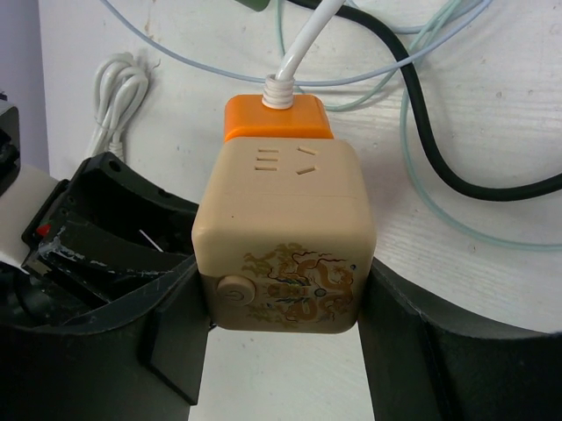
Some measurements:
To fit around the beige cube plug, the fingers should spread 55 millimetres.
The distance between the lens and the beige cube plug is 101 millimetres.
